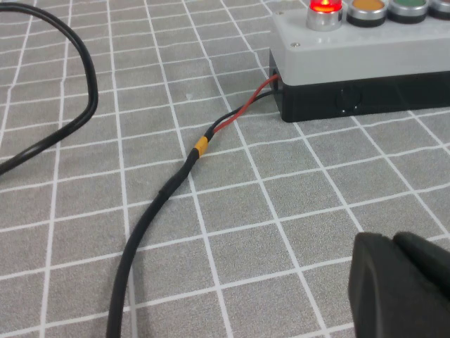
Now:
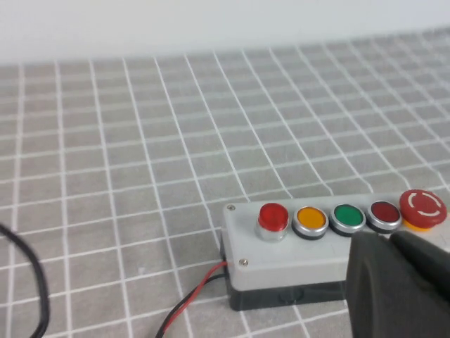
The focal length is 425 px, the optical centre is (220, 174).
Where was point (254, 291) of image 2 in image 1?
[307, 87]
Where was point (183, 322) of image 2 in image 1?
[233, 129]
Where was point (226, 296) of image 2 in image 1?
[278, 112]
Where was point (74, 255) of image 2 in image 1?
[122, 89]
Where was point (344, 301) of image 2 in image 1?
[407, 110]
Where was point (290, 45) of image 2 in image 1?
out of view
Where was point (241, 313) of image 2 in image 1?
[294, 123]
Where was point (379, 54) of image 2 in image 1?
out of view
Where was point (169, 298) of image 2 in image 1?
[218, 114]
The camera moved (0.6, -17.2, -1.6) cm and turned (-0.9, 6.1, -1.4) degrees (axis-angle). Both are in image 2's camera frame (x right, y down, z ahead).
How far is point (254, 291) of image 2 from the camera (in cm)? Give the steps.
Same point in image 1: (307, 87)
Lens distortion: small
Without the rotation = (307, 87) rotated by (0.9, -6.1, 1.4) degrees = (263, 83)
Shift in y = 83 - 291 = -208 px
Pixels from centre = 83 - 174 = -91 px
Depth = (focal length * move down - pixels from centre * move ahead) / shift = (425 * (-17.2) - (-91) * (-1.6)) / (-208) = (-7310 - 145.6) / (-208) = -7455.6 / (-208) = 35.8 cm
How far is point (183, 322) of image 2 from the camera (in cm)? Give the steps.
Same point in image 1: (233, 129)
Lens distortion: small
Without the rotation = (233, 129) rotated by (0.9, -6.1, 1.4) degrees = (189, 122)
Shift in y = 122 - 322 = -200 px
Pixels from centre = 122 - 174 = -52 px
Depth = (focal length * move down - pixels from centre * move ahead) / shift = (425 * (-17.2) - (-52) * (-1.6)) / (-200) = (-7310 - 83.2) / (-200) = -7393.2 / (-200) = 37.0 cm
